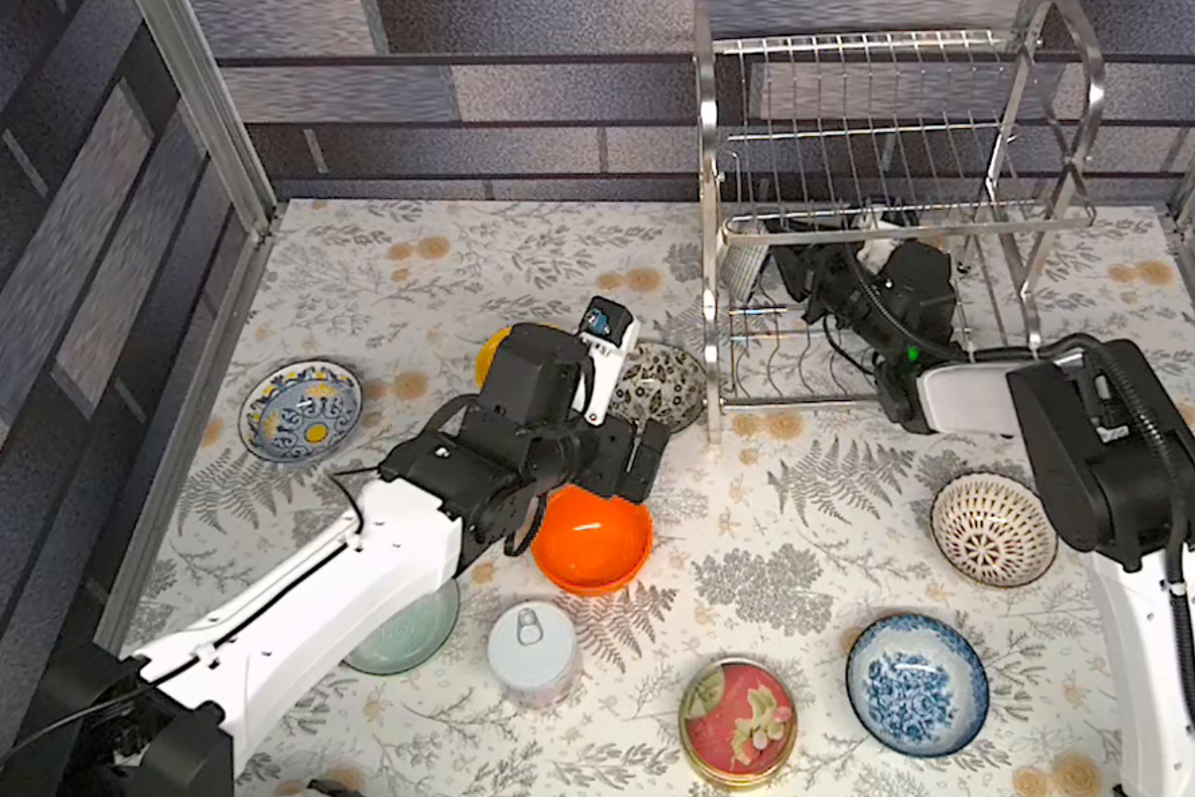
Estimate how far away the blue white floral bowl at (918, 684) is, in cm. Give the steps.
Edges: (888, 748), (947, 621)
Physical size ≈ 11.6 cm
Size in the image = √((947 - 888)² + (748 - 621)²) = 140 px
Focal length ≈ 980 px
Distance = focal length × physical size / size in the image = 980 × 11.6 / 140 = 81.2 cm
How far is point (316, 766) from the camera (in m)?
0.825
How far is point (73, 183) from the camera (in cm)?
89.6
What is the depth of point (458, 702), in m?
0.854
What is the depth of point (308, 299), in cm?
114.7
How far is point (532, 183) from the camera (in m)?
1.251
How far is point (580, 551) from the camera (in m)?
0.920
